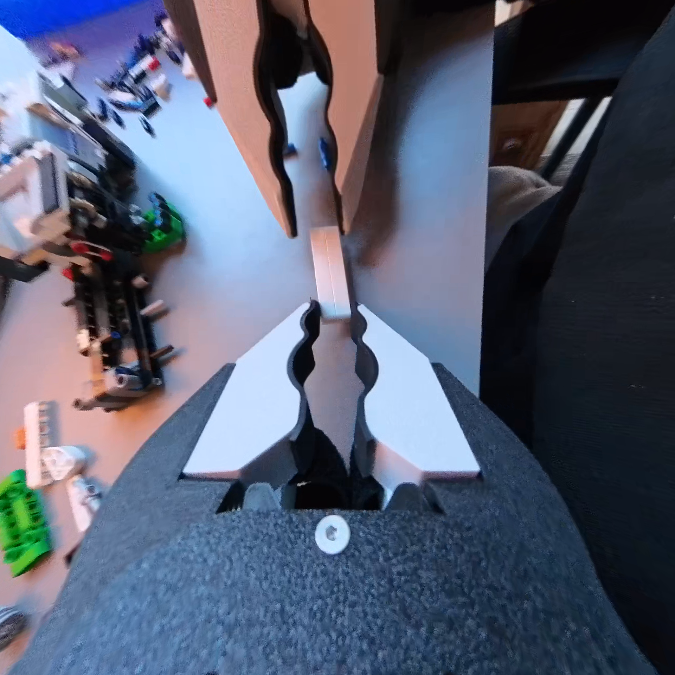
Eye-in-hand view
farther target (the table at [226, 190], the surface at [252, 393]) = The table at [226, 190].
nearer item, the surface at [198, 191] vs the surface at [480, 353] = The surface at [480, 353].
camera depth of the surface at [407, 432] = 73 millimetres.
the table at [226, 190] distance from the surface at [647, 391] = 246 millimetres.
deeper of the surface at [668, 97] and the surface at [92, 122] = The surface at [92, 122].
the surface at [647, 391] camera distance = 98 millimetres.
